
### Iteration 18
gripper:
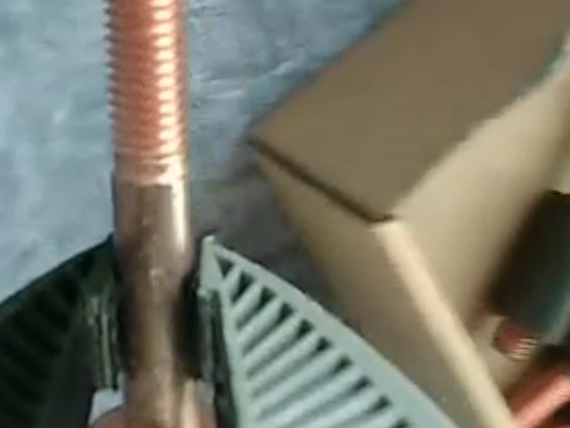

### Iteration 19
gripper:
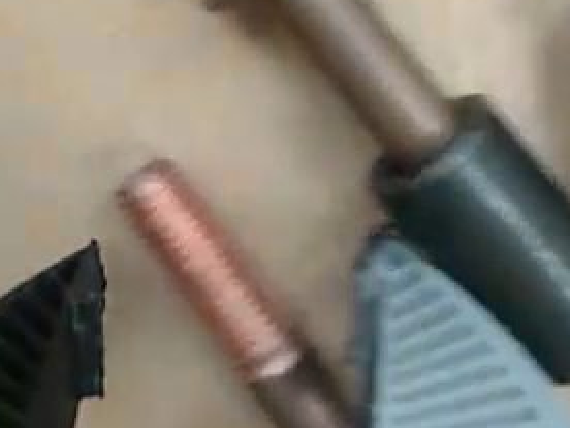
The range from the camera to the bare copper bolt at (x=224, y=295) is 12.5 centimeters.
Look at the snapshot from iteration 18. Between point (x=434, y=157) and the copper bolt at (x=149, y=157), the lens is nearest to the copper bolt at (x=149, y=157).
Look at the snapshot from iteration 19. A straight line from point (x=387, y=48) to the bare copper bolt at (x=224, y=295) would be 3.8 centimeters long.
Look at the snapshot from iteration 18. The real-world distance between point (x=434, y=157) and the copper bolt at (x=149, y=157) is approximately 6.9 centimeters.
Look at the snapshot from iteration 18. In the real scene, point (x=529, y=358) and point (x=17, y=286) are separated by 14.7 centimeters, point to point.
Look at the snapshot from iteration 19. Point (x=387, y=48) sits 11.6 centimeters from the camera.
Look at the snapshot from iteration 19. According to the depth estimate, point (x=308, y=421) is 13.0 centimeters from the camera.
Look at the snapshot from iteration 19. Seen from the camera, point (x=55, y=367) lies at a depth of 10.7 centimeters.
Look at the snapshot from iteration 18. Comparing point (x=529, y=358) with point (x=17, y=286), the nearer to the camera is point (x=17, y=286).
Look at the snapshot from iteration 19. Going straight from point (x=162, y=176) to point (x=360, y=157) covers 2.7 centimeters.
